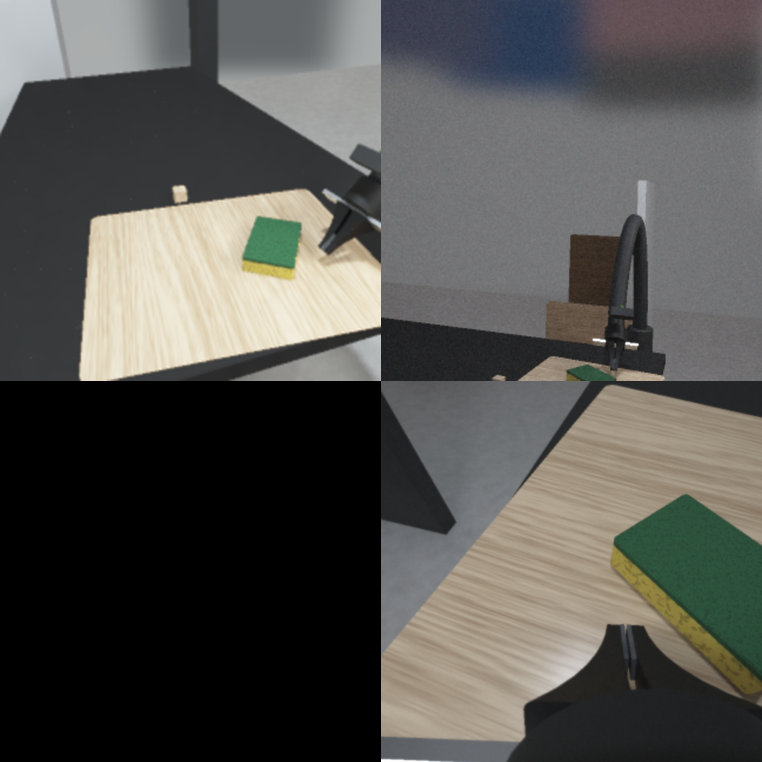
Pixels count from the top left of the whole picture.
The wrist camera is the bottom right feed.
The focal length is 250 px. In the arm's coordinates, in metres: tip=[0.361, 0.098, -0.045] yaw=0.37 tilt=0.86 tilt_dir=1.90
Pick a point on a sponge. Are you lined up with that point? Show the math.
Sponge: pixel (723, 591)
Where the gripper would land if it went straight down: (619, 648)
Error right in the image ≈ 0.054 m
Error up in the image ≈ 0.025 m
Image right, in the arm's axes = (cos(yaw), sin(yaw)) = (cos(0.37), sin(0.37)) = (0.932, 0.362)
Image up, in the arm's axes = (-sin(yaw), cos(yaw)) = (-0.362, 0.932)
Move = error right × image right + error up × image up = 0.054 × (0.932, 0.362) + 0.025 × (-0.362, 0.932) = (0.041, 0.043) m
Target = tip + move = (0.361, 0.098) + (0.041, 0.043) = (0.402, 0.141) m
Length of the move = √(0.041² + 0.043²) = 0.059 m
Lined up (within 0.02 m)? 0.059 ≥ 0.02, so no
